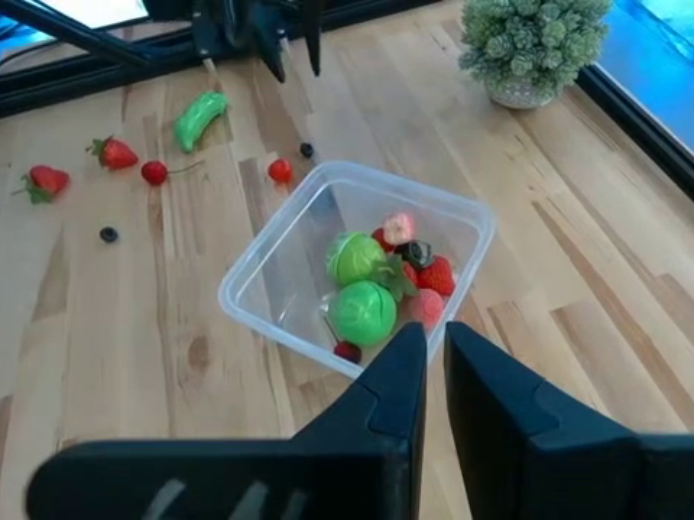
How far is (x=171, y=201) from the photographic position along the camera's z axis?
53.5 cm

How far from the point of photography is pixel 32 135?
0.650 metres

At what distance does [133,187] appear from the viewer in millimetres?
559

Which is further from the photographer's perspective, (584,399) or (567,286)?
(567,286)

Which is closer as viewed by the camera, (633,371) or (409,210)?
(633,371)

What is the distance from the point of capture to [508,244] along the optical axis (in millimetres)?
436

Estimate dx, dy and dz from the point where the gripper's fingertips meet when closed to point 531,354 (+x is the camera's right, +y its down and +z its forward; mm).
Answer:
(129, 58, 261)

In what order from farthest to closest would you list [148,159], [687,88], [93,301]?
[687,88] → [148,159] → [93,301]

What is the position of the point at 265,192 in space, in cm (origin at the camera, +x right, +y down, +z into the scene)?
(-8.8, -7.3, 52.3)

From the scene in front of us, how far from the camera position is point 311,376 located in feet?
1.270

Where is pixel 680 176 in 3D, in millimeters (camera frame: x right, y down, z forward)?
(336, -84, 444)

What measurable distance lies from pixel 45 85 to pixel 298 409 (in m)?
0.616

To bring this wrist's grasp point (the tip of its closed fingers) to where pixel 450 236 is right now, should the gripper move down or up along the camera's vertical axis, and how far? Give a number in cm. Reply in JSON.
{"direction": "up", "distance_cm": 4.2}

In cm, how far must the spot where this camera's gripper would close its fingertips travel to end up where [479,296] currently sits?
31.5

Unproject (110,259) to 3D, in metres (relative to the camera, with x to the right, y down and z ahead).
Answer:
(-0.238, -0.001, 0.496)

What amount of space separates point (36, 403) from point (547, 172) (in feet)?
1.707

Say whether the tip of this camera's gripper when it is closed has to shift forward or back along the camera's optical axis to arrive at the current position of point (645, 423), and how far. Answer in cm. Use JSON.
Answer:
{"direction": "forward", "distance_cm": 21.8}

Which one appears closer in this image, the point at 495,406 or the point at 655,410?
the point at 495,406

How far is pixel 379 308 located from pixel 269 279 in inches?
4.91

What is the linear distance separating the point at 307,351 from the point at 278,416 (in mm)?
56

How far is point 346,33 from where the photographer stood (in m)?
0.704

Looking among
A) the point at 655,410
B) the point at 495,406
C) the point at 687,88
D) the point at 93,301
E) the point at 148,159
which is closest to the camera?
the point at 495,406

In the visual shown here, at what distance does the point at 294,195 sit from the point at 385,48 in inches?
13.44

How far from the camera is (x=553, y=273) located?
410 mm

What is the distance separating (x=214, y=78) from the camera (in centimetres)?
67.3

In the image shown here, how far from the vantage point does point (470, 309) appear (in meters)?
0.401

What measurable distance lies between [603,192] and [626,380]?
0.201m
